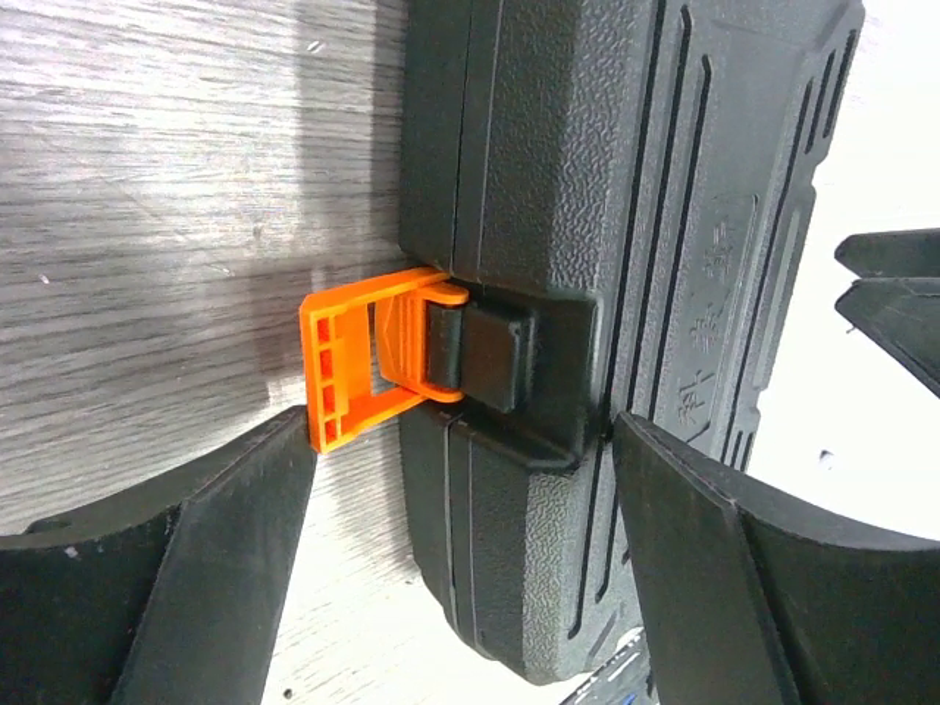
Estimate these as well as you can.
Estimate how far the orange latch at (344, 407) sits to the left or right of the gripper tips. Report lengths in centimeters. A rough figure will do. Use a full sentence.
The arm's lateral step to align the jaws with the orange latch is 3 cm to the left.
